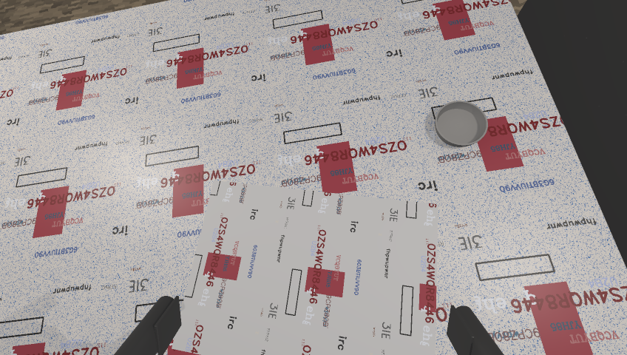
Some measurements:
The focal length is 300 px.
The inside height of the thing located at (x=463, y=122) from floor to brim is 0.5 in.
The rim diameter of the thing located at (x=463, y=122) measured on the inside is 2.3 in.
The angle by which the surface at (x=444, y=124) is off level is 0 deg.
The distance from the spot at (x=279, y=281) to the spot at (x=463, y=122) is 12.2 in.
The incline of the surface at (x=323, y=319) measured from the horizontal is 0 deg.
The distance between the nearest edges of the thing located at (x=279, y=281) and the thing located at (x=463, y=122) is 3.1 in.
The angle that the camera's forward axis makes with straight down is 19 deg.
